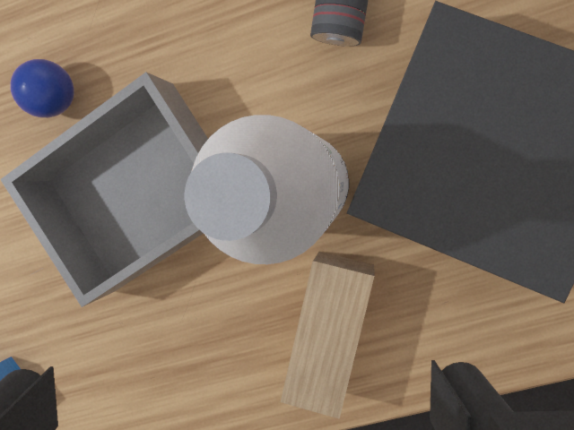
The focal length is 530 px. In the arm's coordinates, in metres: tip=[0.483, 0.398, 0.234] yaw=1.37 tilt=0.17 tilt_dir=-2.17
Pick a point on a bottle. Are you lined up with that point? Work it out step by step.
Bottle: at (250, 193)
Spot straight below the gripper: (326, 249)
Offset right in the picture ≈ -0.010 m
Offset up in the picture ≈ 0.047 m
Picture right, in the arm's axes = (cos(yaw), sin(yaw)) = (cos(1.37), sin(1.37)) = (0.199, 0.980)
Picture up, in the arm's axes = (-sin(yaw), cos(yaw)) = (-0.980, 0.199)
Move = offset right × picture right + offset up × picture up = -0.010 × (0.199, 0.980) + 0.047 × (-0.980, 0.199) = (-0.048, 0.000) m
New position = tip + move = (0.483, 0.398) + (-0.048, 0.000) = (0.435, 0.398) m
Distance to move = √((-0.048)² + 0.000²) = 0.048 m
Lined up (within 0.02 m)? 0.048 ≥ 0.02, so no
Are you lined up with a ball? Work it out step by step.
Ball: at (41, 88)
Spot straight below the gripper: (326, 249)
Offset right in the picture ≈ -0.184 m
Offset up in the picture ≈ 0.111 m
Picture right, in the arm's axes = (cos(yaw), sin(yaw)) = (cos(1.37), sin(1.37)) = (0.199, 0.980)
Picture up, in the arm's axes = (-sin(yaw), cos(yaw)) = (-0.980, 0.199)
Move = offset right × picture right + offset up × picture up = -0.184 × (0.199, 0.980) + 0.111 × (-0.980, 0.199) = (-0.145, -0.158) m
New position = tip + move = (0.483, 0.398) + (-0.145, -0.158) = (0.338, 0.240) m
Distance to move = √((-0.145)² + (-0.158)²) = 0.214 m
Lined up (within 0.02 m)? 0.214 ≥ 0.02, so no
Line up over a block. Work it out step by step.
Block: at (327, 333)
Spot straight below the gripper: (326, 249)
Offset right in the picture ≈ 0.004 m
Offset up in the picture ≈ -0.047 m
Picture right, in the arm's axes = (cos(yaw), sin(yaw)) = (cos(1.37), sin(1.37)) = (0.199, 0.980)
Picture up, in the arm's axes = (-sin(yaw), cos(yaw)) = (-0.980, 0.199)
Move = offset right × picture right + offset up × picture up = 0.004 × (0.199, 0.980) + (-0.047) × (-0.980, 0.199) = (0.047, -0.005) m
New position = tip + move = (0.483, 0.398) + (0.047, -0.005) = (0.530, 0.393) m
Distance to move = √(0.047² + (-0.005)²) = 0.047 m
Lined up already (within 0.02 m)? 0.047 ≥ 0.02, so no
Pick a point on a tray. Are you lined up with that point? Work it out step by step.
Tray: at (113, 188)
Spot straight below the gripper: (326, 249)
Offset right in the picture ≈ -0.154 m
Offset up in the picture ≈ 0.043 m
Picture right, in the arm's axes = (cos(yaw), sin(yaw)) = (cos(1.37), sin(1.37)) = (0.199, 0.980)
Picture up, in the arm's axes = (-sin(yaw), cos(yaw)) = (-0.980, 0.199)
Move = offset right × picture right + offset up × picture up = -0.154 × (0.199, 0.980) + 0.043 × (-0.980, 0.199) = (-0.073, -0.142) m
New position = tip + move = (0.483, 0.398) + (-0.073, -0.142) = (0.410, 0.256) m
Distance to move = √((-0.073)² + (-0.142)²) = 0.160 m
Lined up (within 0.02 m)? 0.160 ≥ 0.02, so no
